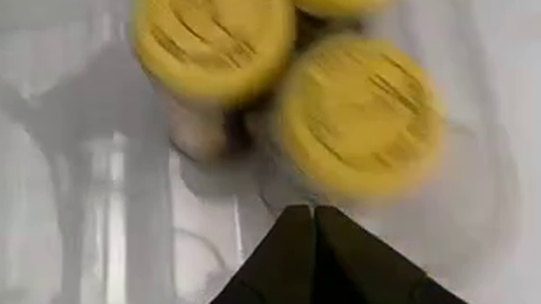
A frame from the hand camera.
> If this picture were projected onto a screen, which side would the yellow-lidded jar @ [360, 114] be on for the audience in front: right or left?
right
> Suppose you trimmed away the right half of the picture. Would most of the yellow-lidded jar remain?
no
